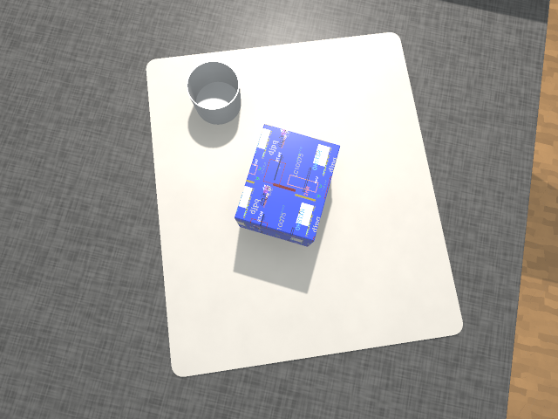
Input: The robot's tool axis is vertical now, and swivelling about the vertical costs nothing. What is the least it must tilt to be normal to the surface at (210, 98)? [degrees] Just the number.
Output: 0
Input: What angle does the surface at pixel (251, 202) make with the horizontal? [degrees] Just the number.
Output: 0
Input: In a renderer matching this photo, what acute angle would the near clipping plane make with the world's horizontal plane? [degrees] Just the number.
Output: 11
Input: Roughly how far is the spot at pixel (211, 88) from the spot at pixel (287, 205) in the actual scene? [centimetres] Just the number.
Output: 19.3
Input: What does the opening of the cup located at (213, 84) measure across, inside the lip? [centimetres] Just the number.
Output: 5.7
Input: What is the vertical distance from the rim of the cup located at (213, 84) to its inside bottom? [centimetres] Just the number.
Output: 4.1
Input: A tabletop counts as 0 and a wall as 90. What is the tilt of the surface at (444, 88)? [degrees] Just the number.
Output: 0
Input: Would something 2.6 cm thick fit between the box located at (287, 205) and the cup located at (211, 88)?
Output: Yes.
